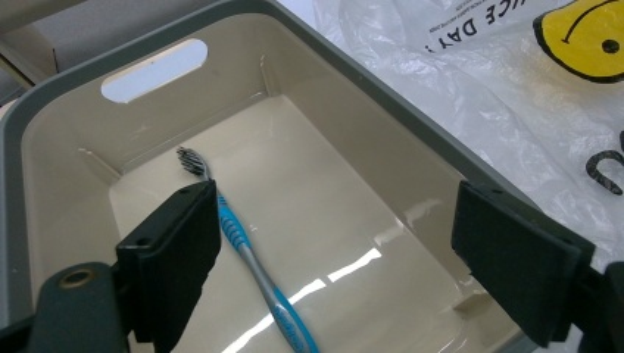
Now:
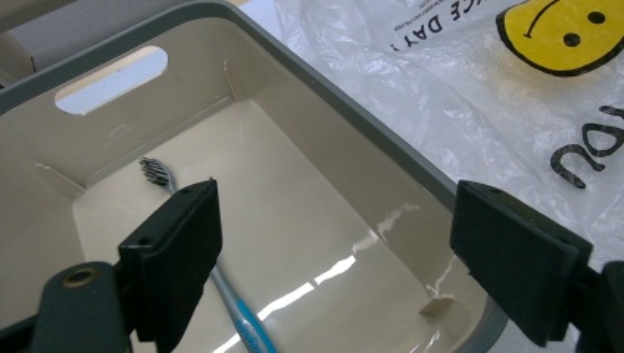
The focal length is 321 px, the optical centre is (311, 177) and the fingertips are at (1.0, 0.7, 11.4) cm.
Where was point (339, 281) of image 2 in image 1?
[369, 272]
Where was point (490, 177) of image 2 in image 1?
[525, 179]
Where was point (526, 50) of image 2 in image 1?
[563, 55]
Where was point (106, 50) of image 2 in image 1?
[152, 41]
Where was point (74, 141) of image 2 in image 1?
[115, 129]
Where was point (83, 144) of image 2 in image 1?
[123, 132]
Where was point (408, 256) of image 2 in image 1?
[439, 250]
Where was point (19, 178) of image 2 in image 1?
[65, 162]
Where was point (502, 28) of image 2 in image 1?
[540, 33]
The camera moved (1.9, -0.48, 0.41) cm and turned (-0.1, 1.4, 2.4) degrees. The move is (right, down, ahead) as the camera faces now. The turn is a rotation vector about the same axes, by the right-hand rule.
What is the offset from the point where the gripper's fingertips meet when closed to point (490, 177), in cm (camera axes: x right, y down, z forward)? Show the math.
Match in image 1: (525, 179)
Lens distortion: small
Corrected for the turn = (525, 179) rotated by (0.1, -1.4, -2.4) degrees = (514, 170)
Parallax in x = 514 - 490 = 24 px
Pixels from centre = 514 - 311 = 203 px
Depth = (focal length · move right - pixels from centre · move ahead) / parallax = (321 · 1.9 - 203 · 0.41) / 24 = (609.9 - 83.23) / 24 = 526.67 / 24 = 21.9 cm
Right of the camera ≈ 12.3 cm
Down from the camera ≈ 0.1 cm
From the fingertips = (right, down, depth) - fingertips = (12.3, 0.1, 21.9) - (1.0, 0.7, 11.4) = (11.3, -0.6, 10.5) cm
Between the fingers? no
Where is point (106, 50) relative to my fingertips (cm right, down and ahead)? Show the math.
Match in image 1: (152, 41)
Lens distortion: small
Corrected for the turn = (152, 41) rotated by (0.1, -1.4, -2.4) degrees = (136, 46)
Parallax in x = 136 - 106 = 30 px
Pixels from centre = 136 - 311 = -175 px
Depth = (focal length · move right - pixels from centre · move ahead) / parallax = (321 · 1.9 - (-175) · 0.41) / 30 = (609.9 - (-71.75)) / 30 = 681.65 / 30 = 22.7 cm
Right of the camera ≈ -14.7 cm
Down from the camera ≈ -9.1 cm
From the fingertips = (right, down, depth) - fingertips = (-14.7, -9.1, 22.7) - (1.0, 0.7, 11.4) = (-15.7, -9.8, 11.3) cm
Between the fingers? no
